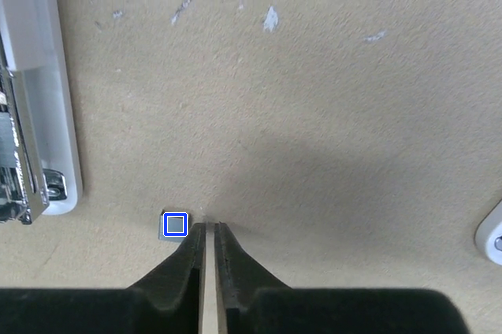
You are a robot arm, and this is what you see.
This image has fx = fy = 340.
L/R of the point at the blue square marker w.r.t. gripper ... left
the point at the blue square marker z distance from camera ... 15.5 cm
